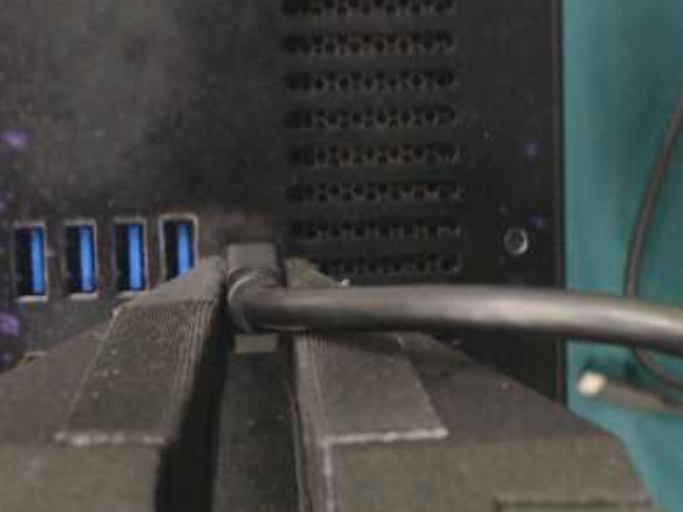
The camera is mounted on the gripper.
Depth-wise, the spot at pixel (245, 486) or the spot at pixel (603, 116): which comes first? the spot at pixel (245, 486)
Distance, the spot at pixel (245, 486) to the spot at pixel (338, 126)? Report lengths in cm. 6.3 centimeters
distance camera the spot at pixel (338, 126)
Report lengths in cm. 19.3 centimeters
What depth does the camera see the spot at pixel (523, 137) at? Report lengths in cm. 19.7 centimeters
